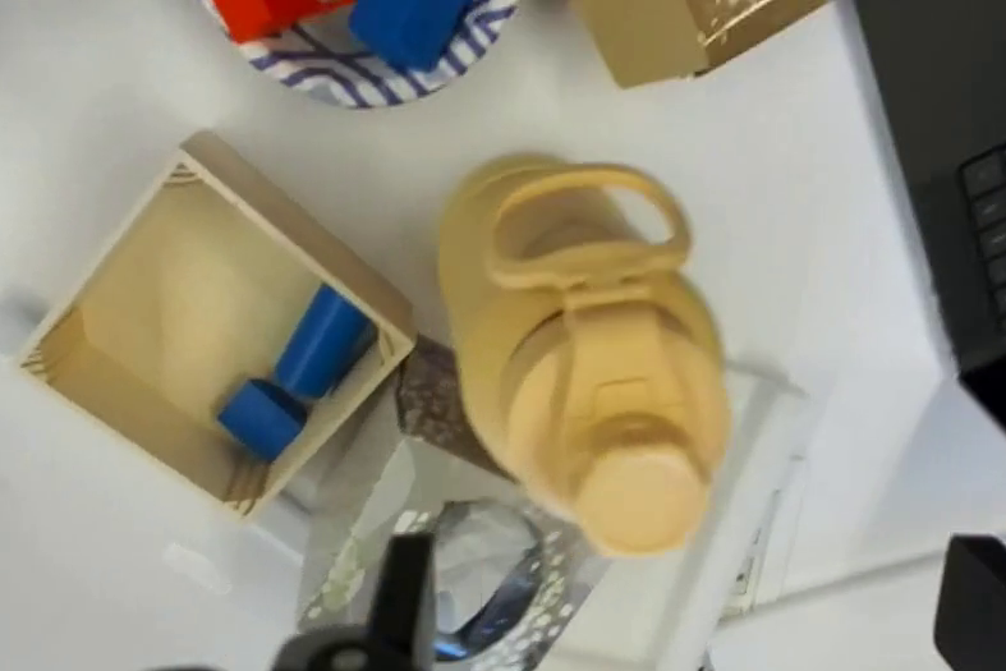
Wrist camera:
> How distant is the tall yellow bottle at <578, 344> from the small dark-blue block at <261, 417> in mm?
262 mm.
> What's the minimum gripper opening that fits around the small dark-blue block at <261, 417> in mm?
39 mm.
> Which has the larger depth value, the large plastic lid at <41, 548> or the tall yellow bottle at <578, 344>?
The large plastic lid.
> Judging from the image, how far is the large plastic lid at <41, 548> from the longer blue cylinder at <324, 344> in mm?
215 mm.
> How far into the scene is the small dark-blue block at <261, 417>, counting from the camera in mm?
497 mm.
